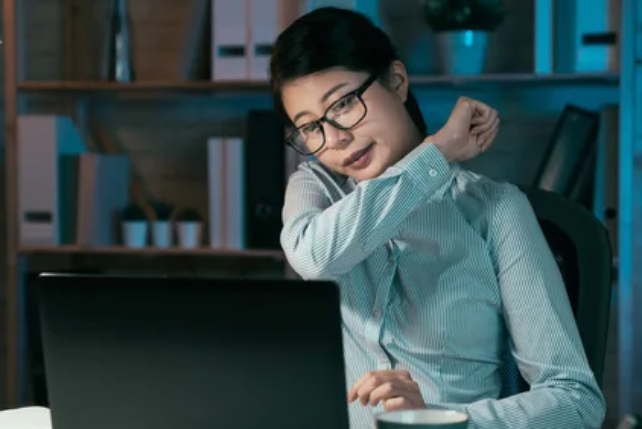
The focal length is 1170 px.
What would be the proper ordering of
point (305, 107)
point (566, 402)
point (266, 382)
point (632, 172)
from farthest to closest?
point (632, 172), point (305, 107), point (566, 402), point (266, 382)

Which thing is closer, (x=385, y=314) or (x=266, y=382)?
(x=266, y=382)

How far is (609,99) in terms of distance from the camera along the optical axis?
329cm

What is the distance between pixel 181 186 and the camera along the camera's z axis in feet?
11.8

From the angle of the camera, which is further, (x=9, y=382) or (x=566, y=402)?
(x=9, y=382)

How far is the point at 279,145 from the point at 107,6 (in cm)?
68

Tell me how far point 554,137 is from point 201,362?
2056 millimetres

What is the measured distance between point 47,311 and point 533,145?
2342 mm

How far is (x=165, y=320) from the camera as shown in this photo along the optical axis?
1141mm

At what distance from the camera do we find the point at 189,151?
11.8 feet

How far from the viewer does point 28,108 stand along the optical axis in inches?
134

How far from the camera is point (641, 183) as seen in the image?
9.64 ft

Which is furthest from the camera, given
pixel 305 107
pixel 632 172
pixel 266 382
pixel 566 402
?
pixel 632 172

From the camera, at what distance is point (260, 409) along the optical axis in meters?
1.11

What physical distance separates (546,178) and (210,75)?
98cm

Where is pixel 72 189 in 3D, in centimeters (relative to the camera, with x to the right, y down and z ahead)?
(-69, -7, 326)

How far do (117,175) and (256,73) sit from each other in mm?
520

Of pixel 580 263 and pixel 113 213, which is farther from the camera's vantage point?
pixel 113 213

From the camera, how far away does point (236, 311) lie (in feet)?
3.67

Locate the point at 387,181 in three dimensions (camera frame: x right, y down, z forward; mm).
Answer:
(96, -48, 1719)

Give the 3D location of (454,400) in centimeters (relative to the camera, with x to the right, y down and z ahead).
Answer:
(20, 27, 173)

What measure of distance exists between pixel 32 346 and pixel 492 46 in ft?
5.09

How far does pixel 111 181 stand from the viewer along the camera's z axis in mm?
3295
